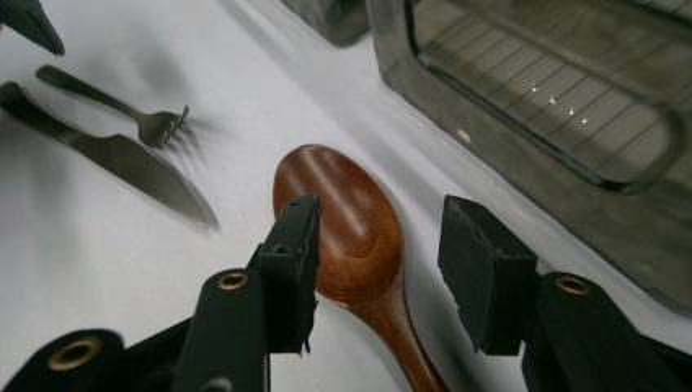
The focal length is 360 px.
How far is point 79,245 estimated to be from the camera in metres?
0.17

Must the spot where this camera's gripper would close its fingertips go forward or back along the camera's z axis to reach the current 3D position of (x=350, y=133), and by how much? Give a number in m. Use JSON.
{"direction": "forward", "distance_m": 0.052}

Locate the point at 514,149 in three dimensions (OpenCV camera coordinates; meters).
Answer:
(0.056, -0.015, 0.116)

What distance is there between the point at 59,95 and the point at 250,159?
0.17 m

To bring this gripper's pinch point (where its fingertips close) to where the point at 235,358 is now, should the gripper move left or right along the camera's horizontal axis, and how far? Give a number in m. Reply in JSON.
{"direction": "left", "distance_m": 0.024}

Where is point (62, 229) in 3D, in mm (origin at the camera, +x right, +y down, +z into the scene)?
(-144, 17, 179)

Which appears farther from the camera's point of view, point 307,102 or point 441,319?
point 307,102

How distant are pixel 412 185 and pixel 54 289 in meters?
0.17

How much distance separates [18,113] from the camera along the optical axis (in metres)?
0.23

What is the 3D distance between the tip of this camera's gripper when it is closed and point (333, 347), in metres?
0.05

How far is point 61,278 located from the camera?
0.16 m

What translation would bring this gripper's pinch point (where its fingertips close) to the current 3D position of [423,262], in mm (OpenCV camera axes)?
(18, 16, 8)

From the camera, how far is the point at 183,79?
0.715ft

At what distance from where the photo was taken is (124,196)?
180 millimetres

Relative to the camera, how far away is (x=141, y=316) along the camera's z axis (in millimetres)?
144

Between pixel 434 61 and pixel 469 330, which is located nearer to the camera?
pixel 469 330

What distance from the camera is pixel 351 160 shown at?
5.79 inches

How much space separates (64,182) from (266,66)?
0.429 ft

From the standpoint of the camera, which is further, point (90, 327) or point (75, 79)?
point (75, 79)

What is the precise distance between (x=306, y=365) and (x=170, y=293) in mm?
67

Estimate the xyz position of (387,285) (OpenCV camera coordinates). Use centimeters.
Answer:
(1.2, 2.6, 10.5)

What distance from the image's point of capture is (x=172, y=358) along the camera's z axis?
6.2 centimetres

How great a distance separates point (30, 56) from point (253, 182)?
0.26 metres

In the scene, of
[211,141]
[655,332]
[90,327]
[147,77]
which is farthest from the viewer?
[147,77]

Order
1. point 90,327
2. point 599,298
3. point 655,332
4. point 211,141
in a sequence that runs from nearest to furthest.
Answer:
point 599,298 → point 655,332 → point 90,327 → point 211,141

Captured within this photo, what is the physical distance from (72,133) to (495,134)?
233mm

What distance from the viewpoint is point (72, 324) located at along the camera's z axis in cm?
15.0
